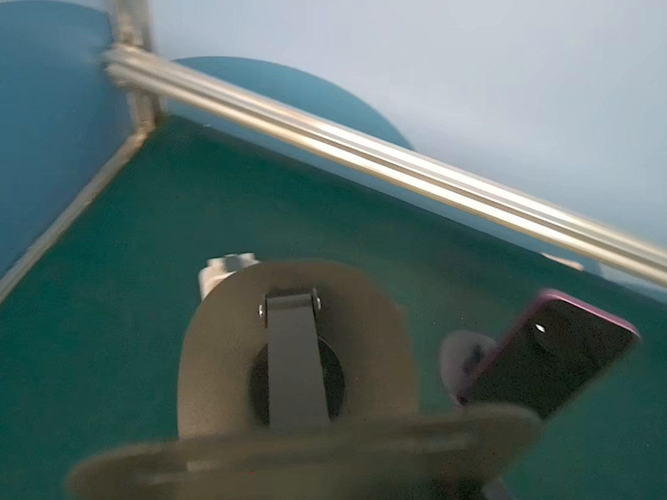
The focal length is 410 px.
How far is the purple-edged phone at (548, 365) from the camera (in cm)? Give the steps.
Actual size ~ 6.7 cm
Endpoints: (508, 331), (577, 390)
Apparent size = sqrt((577 - 508)**2 + (390 - 331)**2) = 91 px
Distance from the camera = focal length * actual size / apparent size = 410 * 6.7 / 91 = 30.2 cm
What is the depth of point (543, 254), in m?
0.533
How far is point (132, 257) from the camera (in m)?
0.435
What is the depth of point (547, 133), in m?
0.428
